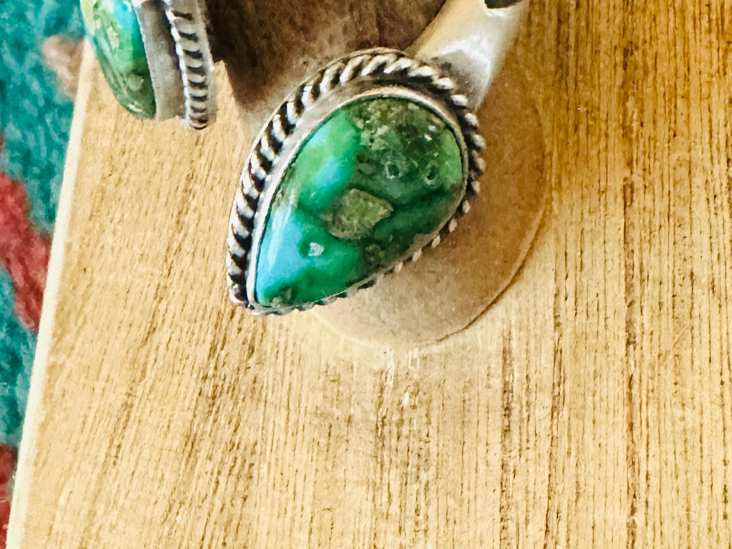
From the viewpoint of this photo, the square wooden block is 15.3 cm away.
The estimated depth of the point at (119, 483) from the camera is 15.9 cm.
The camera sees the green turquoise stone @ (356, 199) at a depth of 13.5 cm.
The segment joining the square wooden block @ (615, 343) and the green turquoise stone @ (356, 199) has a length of 2.6 cm.
